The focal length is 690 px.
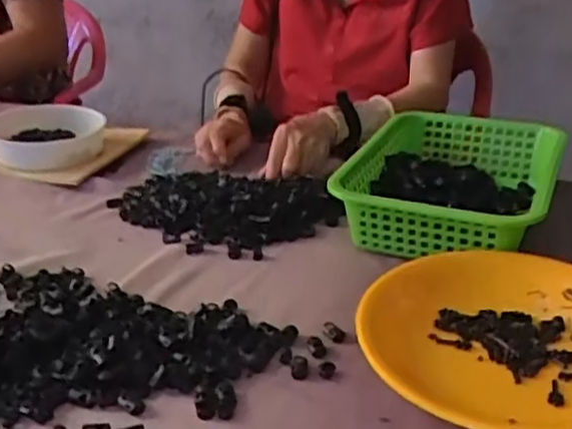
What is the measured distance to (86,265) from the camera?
29.53 inches

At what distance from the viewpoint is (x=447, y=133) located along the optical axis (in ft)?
3.019

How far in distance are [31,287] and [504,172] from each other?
1.947 ft

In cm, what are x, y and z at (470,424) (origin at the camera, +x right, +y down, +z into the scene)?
(12.4, 14.1, 46.2)

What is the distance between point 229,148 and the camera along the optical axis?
103.6cm

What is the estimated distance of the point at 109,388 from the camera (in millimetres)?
544

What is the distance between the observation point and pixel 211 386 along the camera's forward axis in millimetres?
544

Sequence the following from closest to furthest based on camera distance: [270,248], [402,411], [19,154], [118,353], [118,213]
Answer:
[402,411], [118,353], [270,248], [118,213], [19,154]

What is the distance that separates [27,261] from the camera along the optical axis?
29.93 inches

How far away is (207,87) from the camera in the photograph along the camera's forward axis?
4.212ft

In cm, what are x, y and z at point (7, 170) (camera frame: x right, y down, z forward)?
(-37.8, -5.9, 95.2)

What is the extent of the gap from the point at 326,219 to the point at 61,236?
302mm

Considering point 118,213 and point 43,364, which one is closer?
point 43,364

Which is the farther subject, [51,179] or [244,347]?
[51,179]

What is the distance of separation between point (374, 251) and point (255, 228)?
138 millimetres

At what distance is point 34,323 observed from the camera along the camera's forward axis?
1.986 feet

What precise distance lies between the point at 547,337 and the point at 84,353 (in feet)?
1.289

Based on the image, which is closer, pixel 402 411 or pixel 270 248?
pixel 402 411

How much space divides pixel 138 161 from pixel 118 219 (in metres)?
0.159

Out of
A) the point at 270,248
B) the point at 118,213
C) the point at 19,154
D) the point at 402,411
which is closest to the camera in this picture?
the point at 402,411

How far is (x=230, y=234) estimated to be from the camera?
0.789m

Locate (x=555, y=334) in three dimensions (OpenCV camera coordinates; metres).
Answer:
(0.232, 0.103, 0.592)

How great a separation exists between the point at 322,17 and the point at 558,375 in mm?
667
